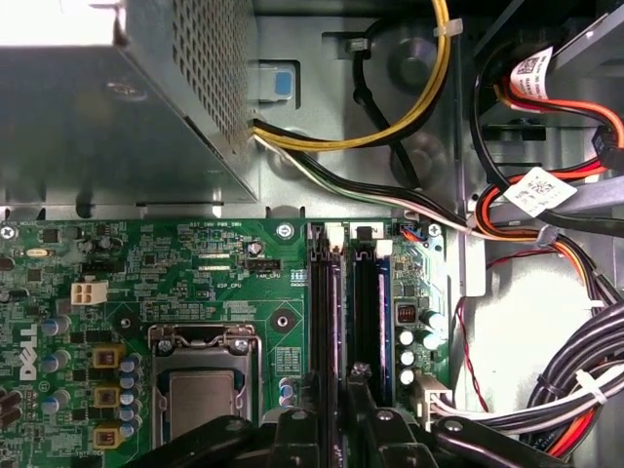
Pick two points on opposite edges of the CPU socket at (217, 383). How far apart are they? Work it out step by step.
Actual span ~ 5.1 cm
Opposite edges: (151, 386), (261, 382)
Span in pixels = sqrt((261 - 151)**2 + (386 - 382)**2) = 110 px
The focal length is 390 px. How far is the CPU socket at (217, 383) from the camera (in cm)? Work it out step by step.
Depth = focal length * actual span / span in pixels = 390 * 5.1 / 110 = 18.1 cm
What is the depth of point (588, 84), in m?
0.146
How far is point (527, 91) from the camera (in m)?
0.138
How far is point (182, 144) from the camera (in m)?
0.091
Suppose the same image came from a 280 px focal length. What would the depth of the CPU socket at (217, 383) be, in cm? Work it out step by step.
Depth = focal length * actual span / span in pixels = 280 * 5.1 / 110 = 13.0 cm
